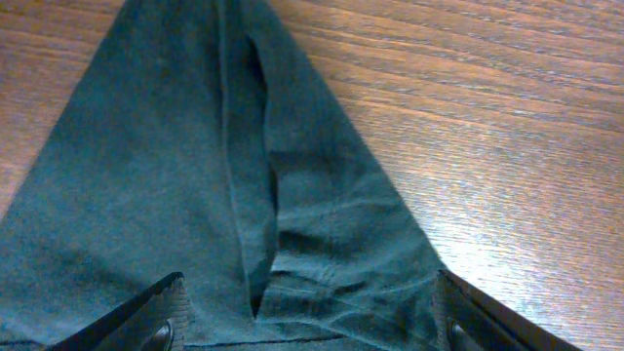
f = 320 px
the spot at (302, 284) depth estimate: 14.4 cm
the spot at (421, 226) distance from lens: 14.4 cm
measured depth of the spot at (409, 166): 13.8 cm
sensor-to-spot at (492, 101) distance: 13.3 cm
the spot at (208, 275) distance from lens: 14.5 cm
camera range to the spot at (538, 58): 12.9 cm
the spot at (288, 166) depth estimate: 13.1 cm
